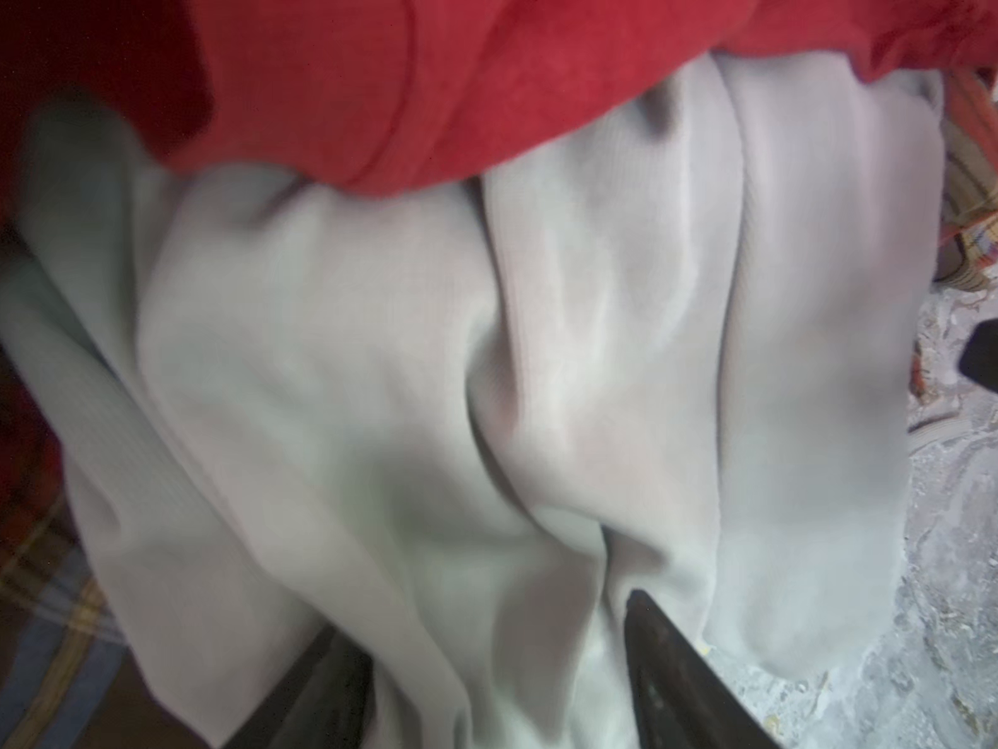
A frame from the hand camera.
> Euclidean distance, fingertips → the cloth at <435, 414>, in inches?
Roughly 2.0 in.
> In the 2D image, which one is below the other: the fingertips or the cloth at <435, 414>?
The fingertips.
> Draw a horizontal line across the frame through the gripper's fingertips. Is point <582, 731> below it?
Yes.
